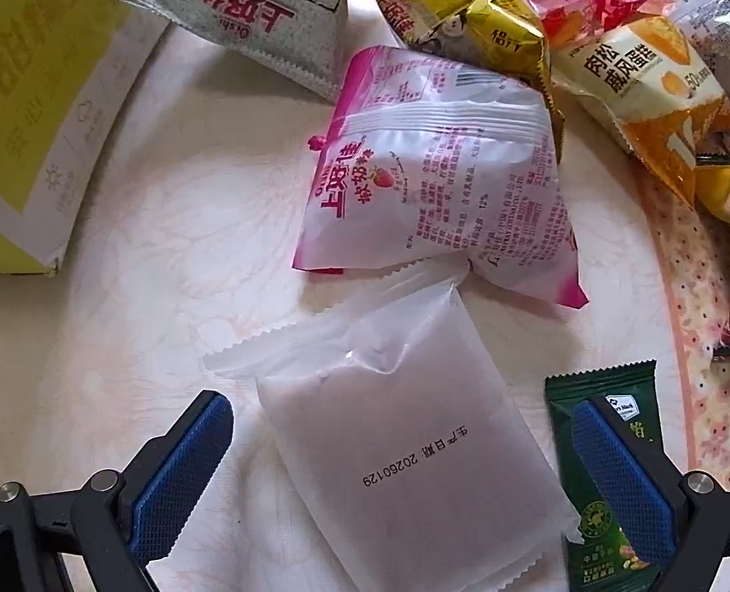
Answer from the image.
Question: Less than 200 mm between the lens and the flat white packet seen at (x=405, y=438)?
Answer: Yes

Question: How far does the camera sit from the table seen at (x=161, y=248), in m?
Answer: 0.143 m

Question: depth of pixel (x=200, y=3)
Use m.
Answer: 0.134 m

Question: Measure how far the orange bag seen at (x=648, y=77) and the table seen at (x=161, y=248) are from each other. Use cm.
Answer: 22.2 cm

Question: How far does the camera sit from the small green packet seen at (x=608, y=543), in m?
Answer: 0.105 m

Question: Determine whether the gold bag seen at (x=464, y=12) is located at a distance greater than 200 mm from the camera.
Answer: No

